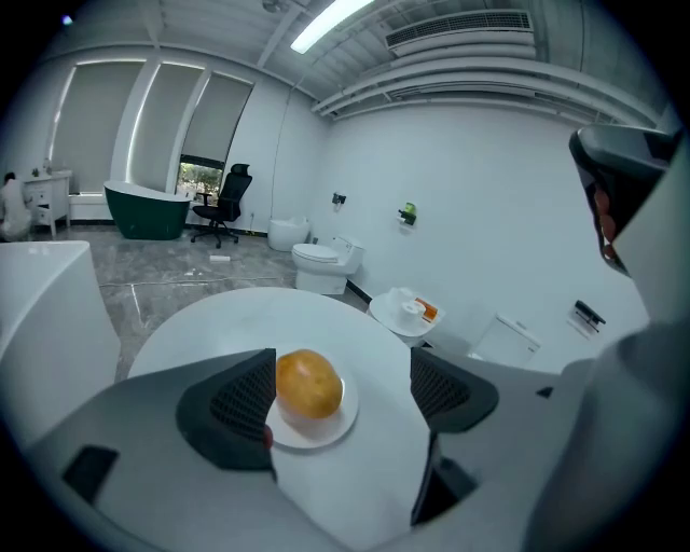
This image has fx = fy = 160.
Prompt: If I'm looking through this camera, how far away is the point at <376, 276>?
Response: about 5.8 feet

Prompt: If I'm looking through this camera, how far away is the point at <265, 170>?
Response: about 7.3 feet

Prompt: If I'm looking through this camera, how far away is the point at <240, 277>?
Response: about 4.7 feet

